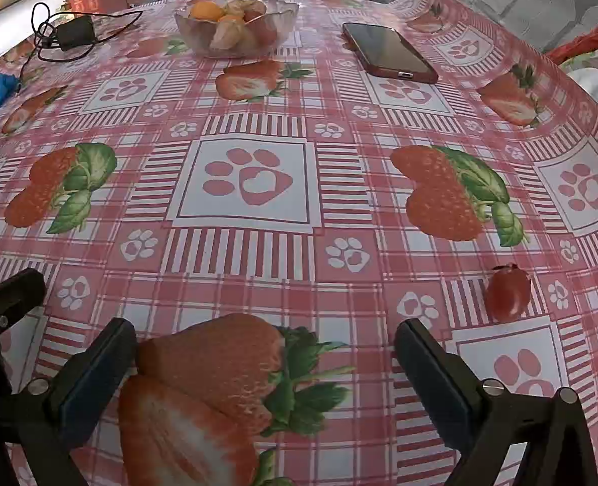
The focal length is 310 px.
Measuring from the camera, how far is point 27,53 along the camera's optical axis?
0.340m

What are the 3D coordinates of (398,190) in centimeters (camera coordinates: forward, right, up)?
(16.4, 5.5, 2.8)

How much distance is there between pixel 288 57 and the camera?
0.868ft

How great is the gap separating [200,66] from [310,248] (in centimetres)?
22.3

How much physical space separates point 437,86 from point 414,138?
0.369 feet

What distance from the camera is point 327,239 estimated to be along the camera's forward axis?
143mm

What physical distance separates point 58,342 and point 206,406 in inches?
2.87

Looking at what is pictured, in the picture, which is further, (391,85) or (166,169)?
(391,85)

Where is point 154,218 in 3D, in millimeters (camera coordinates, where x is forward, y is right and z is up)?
(142, -72, 12)

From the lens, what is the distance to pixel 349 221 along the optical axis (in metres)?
0.149

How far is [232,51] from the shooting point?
244 millimetres

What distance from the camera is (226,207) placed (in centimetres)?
14.9

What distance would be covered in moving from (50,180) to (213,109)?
0.128 metres

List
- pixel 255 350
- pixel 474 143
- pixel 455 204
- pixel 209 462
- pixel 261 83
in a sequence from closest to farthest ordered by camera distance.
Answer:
pixel 209 462
pixel 255 350
pixel 455 204
pixel 474 143
pixel 261 83

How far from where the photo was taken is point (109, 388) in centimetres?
7.4

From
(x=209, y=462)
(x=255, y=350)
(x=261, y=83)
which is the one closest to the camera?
(x=209, y=462)

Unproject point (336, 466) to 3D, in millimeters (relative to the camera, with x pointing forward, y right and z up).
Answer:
(88, 15, -78)

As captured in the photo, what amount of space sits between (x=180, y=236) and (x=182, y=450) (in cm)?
9.4

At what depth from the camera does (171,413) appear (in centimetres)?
9.2

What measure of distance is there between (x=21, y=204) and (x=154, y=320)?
0.139 m

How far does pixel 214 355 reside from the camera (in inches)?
4.23

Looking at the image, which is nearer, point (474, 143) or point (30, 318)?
point (30, 318)

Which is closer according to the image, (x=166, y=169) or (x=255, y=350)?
(x=255, y=350)
